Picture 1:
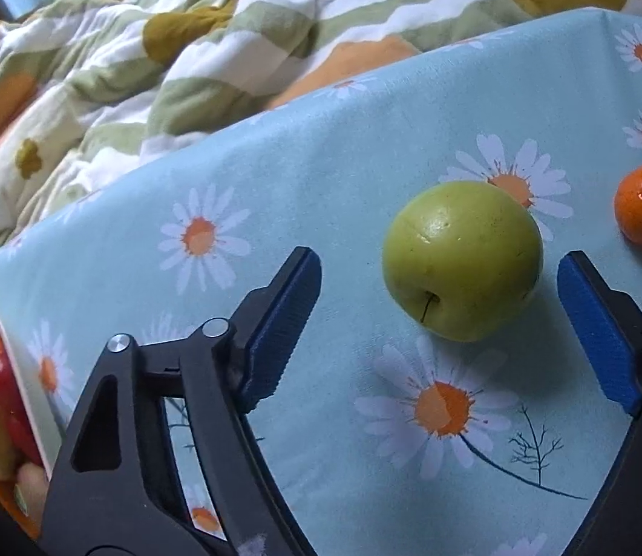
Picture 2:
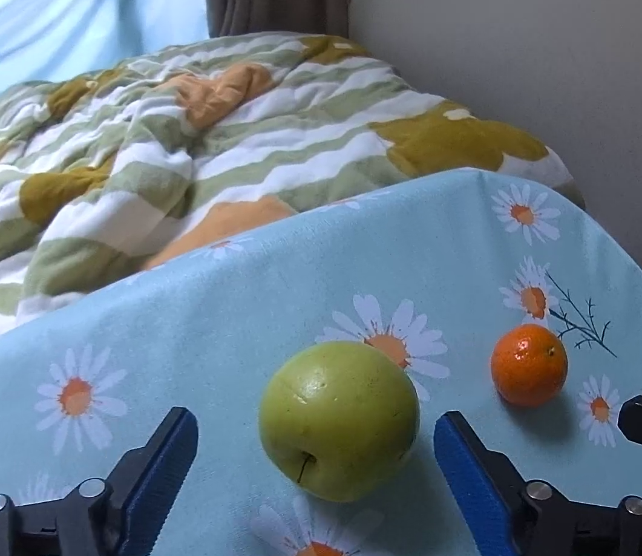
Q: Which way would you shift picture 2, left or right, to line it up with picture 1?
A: Right
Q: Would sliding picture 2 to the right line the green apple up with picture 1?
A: Yes
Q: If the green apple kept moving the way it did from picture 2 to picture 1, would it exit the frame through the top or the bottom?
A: The top
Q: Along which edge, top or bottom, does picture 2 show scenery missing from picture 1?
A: Top
